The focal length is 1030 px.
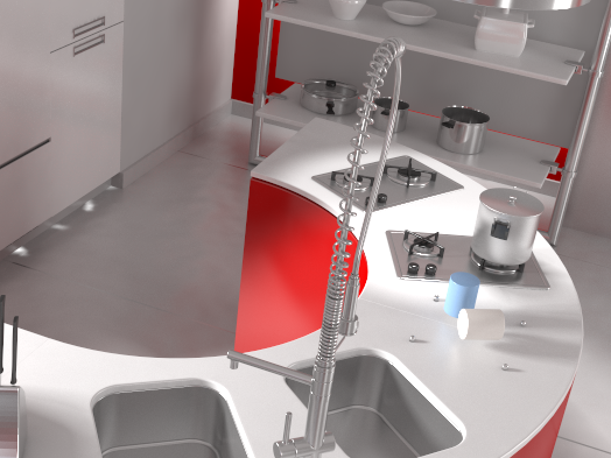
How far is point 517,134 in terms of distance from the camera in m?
5.42

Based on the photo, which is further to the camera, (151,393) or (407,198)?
(407,198)

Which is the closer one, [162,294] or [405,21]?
[162,294]

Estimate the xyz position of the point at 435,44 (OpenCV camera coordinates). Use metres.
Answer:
(0.61, -0.86, 4.89)

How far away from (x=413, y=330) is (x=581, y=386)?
1.69 metres

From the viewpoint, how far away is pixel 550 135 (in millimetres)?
5359

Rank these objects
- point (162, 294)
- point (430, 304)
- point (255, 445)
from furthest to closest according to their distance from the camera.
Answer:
point (162, 294)
point (430, 304)
point (255, 445)

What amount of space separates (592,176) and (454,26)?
1041 mm

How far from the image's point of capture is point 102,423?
7.79ft

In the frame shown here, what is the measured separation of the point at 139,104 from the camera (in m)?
5.23

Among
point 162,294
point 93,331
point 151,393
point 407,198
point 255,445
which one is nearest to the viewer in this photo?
point 255,445

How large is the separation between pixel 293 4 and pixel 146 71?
2.65ft

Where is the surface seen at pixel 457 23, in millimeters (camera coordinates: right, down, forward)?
(766, -1030, 5255)

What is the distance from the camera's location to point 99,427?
93.3 inches

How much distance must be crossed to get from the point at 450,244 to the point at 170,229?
2.08m

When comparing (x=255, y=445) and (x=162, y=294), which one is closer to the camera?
(x=255, y=445)

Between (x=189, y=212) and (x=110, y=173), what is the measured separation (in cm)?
44

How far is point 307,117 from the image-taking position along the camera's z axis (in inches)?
208

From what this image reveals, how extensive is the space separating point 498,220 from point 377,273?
1.24 ft

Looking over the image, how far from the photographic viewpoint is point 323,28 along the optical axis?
4.97m

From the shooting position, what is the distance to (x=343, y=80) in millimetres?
5543

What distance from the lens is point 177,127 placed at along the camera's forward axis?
5.72m

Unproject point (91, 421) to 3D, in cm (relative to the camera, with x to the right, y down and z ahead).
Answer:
(-47, 42, 223)
